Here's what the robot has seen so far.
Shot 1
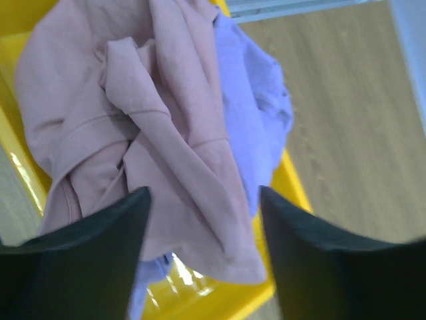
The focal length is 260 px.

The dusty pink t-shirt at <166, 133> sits 0.150 meters from the camera.
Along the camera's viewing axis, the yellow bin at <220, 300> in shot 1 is 0.291 meters out.
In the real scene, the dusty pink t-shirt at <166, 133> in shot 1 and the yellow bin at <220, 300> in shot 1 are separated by 0.224 meters, point to point.
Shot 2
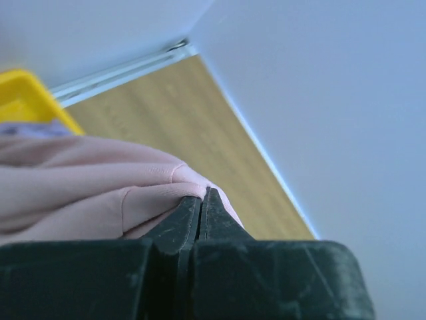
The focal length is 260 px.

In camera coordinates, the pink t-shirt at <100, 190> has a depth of 0.140 meters.
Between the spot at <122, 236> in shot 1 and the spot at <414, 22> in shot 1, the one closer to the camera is the spot at <122, 236> in shot 1.
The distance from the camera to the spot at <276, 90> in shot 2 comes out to 0.626 meters.
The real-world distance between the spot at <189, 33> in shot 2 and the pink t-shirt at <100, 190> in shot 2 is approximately 0.637 meters.
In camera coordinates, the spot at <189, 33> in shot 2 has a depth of 0.670 meters.
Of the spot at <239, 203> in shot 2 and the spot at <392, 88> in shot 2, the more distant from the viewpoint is the spot at <239, 203> in shot 2.
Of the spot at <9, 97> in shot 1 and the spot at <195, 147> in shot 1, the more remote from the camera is the spot at <9, 97> in shot 1.
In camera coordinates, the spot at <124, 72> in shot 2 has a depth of 0.544 meters.
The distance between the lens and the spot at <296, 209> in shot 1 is 0.104 meters.
